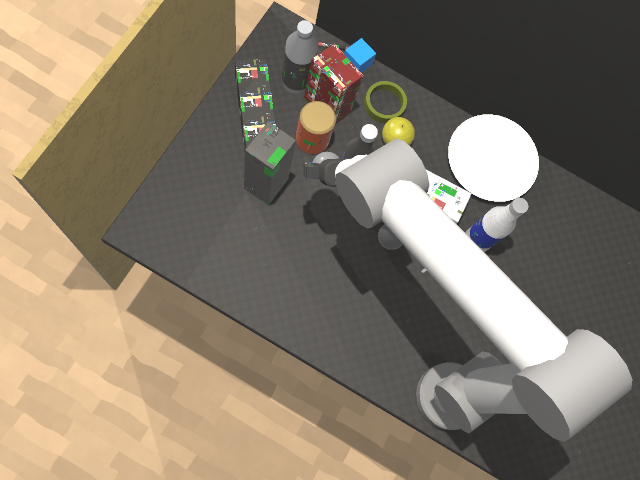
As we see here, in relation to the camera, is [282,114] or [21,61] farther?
[21,61]

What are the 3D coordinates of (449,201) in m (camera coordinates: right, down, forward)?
(0.269, -0.080, 1.384)

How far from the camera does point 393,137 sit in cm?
142.3

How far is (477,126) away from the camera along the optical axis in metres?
1.50

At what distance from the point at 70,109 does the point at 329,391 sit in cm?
120.7

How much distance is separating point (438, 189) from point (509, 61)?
61.3 centimetres

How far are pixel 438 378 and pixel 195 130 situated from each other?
0.72 metres

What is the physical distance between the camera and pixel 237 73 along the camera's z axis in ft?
4.60

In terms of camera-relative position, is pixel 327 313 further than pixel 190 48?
No

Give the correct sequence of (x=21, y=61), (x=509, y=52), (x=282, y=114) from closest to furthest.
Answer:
1. (x=282, y=114)
2. (x=509, y=52)
3. (x=21, y=61)

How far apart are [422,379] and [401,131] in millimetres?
517

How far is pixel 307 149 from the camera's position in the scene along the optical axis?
4.681 ft

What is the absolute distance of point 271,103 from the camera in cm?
139.4

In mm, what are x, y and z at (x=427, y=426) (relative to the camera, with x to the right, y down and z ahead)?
(213, 369, 1319)

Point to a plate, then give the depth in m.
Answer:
(493, 158), 1.494 m

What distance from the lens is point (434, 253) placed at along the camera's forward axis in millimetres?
930

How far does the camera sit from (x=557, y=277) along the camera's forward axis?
143.8 centimetres

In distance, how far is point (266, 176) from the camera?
1.26 meters
